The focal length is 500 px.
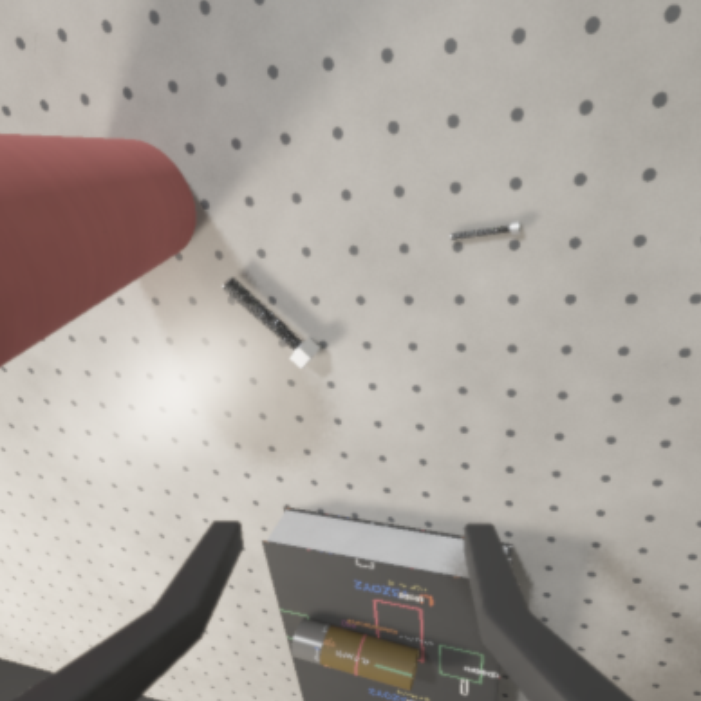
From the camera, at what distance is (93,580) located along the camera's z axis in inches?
16.04

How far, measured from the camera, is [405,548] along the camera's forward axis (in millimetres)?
254

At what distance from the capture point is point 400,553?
0.251m

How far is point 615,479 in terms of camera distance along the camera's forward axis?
21.0cm

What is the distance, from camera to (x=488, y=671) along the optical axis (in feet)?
0.835

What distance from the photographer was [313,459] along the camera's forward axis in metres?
0.266

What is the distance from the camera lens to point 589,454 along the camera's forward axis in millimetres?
209

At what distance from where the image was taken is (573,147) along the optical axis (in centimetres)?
16.5

